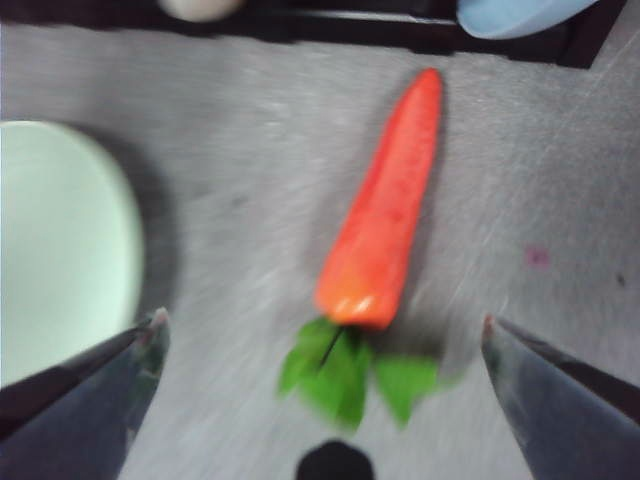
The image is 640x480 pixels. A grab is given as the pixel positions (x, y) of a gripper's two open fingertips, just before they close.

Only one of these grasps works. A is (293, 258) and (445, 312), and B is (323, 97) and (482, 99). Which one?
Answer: A

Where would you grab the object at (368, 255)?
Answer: [[330, 211], [438, 242]]

